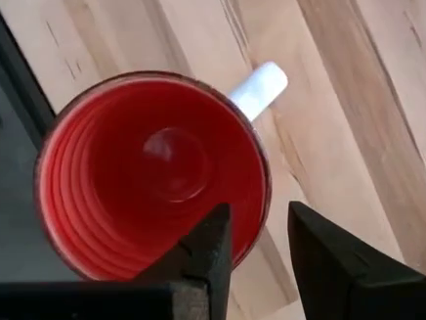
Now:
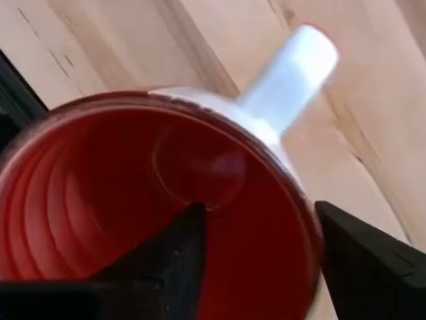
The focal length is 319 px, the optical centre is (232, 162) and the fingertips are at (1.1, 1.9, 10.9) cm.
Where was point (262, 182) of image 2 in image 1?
[232, 175]
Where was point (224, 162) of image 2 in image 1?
[198, 157]
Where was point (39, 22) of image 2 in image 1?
[62, 35]
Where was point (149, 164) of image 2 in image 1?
[141, 156]
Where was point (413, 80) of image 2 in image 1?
[334, 122]
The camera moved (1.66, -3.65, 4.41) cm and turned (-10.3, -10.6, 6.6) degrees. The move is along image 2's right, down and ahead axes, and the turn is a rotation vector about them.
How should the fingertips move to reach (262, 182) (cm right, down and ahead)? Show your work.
Same point in image 1: (232, 175)
Lens distortion: small
Corrected for the turn = (232, 175) rotated by (10.3, 10.6, -6.6) degrees = (290, 113)
Parallax in y = 113 - 182 = -69 px
Pixels from centre = 113 - 162 = -49 px
Depth = (focal length * move down - pixels from centre * move ahead) / parallax = (319 * (-3.65) - (-49) * 4.41) / (-69) = (-1164.35 - (-216.09)) / (-69) = -948.26 / (-69) = 13.7 cm
Right of the camera = (x - centre x) * depth / focal length = (262 - 232) * 13.7 / 319 = 1.3 cm
Down from the camera = (y - centre y) * depth / focal length = (182 - 162) * 13.7 / 319 = 0.9 cm
From the fingertips = (right, down, depth) - fingertips = (1.3, 0.9, 13.7) - (1.1, 1.9, 10.9) = (0.2, -1.0, 2.8) cm
Between the fingers? no
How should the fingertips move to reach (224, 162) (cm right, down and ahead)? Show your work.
Same point in image 1: (198, 157)
Lens distortion: small
Corrected for the turn = (198, 157) rotated by (10.3, 10.6, -6.6) degrees = (253, 100)
Parallax in y = 100 - 162 = -62 px
Pixels from centre = 100 - 162 = -62 px
Depth = (focal length * move down - pixels from centre * move ahead) / parallax = (319 * (-3.65) - (-62) * 4.41) / (-62) = (-1164.35 - (-273.42)) / (-62) = -890.93 / (-62) = 14.4 cm
Right of the camera = (x - centre x) * depth / focal length = (224 - 232) * 14.4 / 319 = -0.4 cm
Down from the camera = (y - centre y) * depth / focal length = (162 - 162) * 14.4 / 319 = 0.0 cm
From the fingertips = (right, down, depth) - fingertips = (-0.4, 0.0, 14.4) - (1.1, 1.9, 10.9) = (-1.5, -1.9, 3.5) cm
Between the fingers? no
